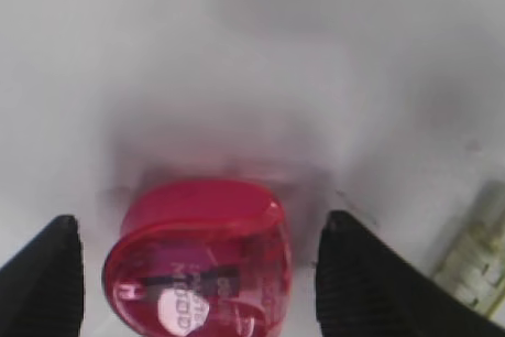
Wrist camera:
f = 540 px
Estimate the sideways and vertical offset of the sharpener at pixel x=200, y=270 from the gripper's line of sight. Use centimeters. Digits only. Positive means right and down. (0.1, 0.3)
